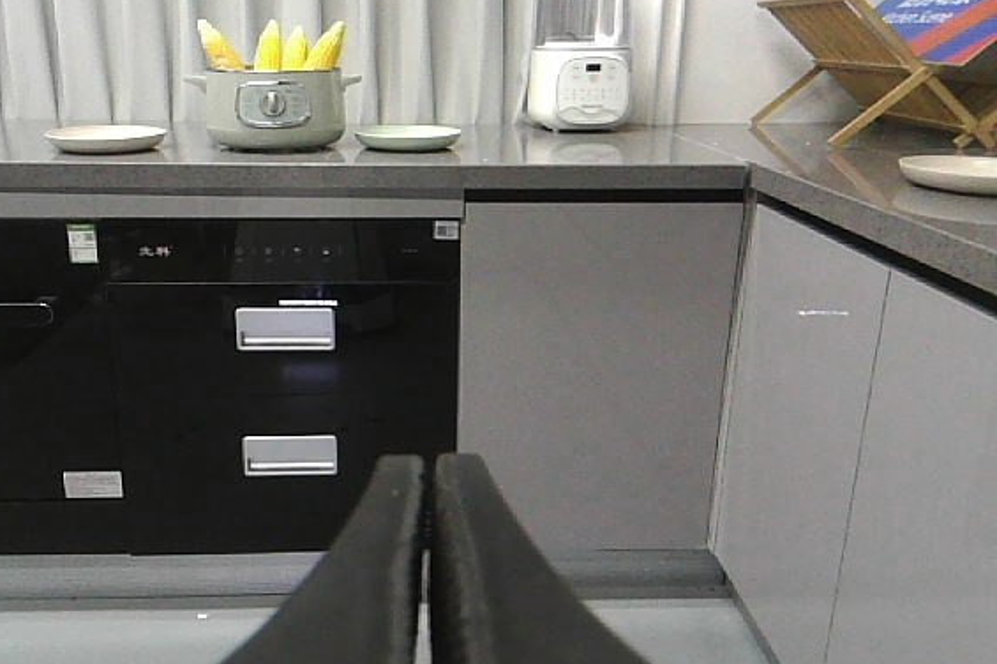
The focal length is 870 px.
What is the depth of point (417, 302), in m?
1.457
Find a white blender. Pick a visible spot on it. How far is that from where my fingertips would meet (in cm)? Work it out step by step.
Where the fingertips would meet: at (434, 519), depth ≈ 12.0 cm
White blender: at (581, 37), depth ≈ 181.1 cm
Forward = object depth − fingertip depth = 181.1 − 12.0 = 169.1 cm
Right of the fingertips ≈ 30.4 cm
Down from the fingertips ≈ -57.3 cm
Straight-line distance = √(forward² + right² + down²) = √(169.1² + 30.4² + (-57.3)²) = 181.1 cm
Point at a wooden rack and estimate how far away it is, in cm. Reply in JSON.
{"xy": [876, 62], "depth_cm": 158.7}
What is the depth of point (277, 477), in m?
1.546
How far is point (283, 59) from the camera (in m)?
1.593
